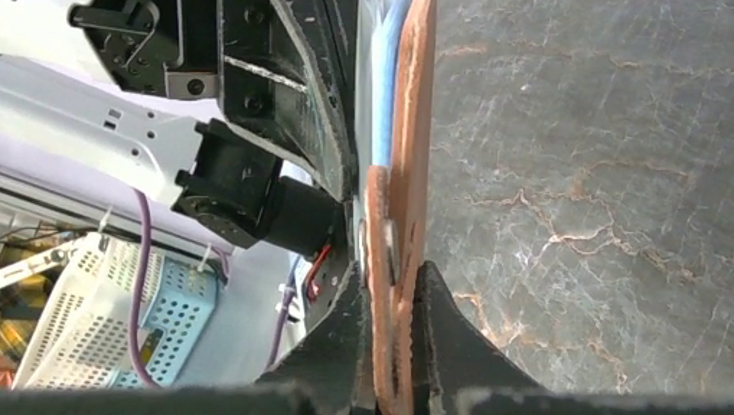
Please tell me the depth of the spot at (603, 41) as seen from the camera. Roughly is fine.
Estimated at 13 inches.
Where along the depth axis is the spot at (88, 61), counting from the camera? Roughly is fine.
Roughly 14 inches from the viewpoint.
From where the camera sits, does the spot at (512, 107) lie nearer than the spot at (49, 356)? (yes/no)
Yes.
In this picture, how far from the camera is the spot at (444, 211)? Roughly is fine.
About 17 inches from the camera.
